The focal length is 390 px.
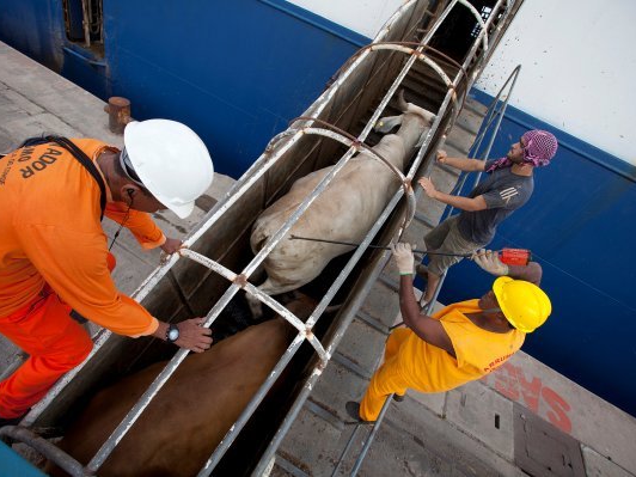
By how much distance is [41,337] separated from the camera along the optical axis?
6.92ft

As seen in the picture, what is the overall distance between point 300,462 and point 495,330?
4.95 feet

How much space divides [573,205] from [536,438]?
3.42m

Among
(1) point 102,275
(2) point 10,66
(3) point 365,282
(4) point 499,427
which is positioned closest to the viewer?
(1) point 102,275

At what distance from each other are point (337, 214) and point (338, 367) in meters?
1.18

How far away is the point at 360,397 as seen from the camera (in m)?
2.79

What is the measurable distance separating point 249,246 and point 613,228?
5.61 meters

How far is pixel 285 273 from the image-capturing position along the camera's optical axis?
298cm

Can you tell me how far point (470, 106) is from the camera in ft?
18.9

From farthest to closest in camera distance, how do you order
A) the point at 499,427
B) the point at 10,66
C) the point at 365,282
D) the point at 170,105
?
the point at 170,105 > the point at 10,66 > the point at 499,427 > the point at 365,282

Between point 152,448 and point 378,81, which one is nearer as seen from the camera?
point 152,448

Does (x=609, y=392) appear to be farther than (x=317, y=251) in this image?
Yes

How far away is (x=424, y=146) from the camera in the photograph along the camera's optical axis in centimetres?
343

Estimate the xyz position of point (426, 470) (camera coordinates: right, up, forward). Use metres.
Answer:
(1.14, -2.46, 4.13)

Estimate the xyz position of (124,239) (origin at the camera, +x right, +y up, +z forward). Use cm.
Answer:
(-221, -1, 436)

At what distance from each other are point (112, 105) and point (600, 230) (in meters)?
7.68

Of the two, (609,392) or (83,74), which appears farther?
(83,74)

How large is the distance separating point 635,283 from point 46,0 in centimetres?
1180

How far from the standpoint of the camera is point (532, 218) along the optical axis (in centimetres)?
640

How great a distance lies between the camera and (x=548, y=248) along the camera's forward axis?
6.50 m

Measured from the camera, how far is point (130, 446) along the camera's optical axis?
195 cm

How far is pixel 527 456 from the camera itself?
15.4 feet

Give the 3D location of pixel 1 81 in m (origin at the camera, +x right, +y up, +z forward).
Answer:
(-4.92, 2.44, 5.88)
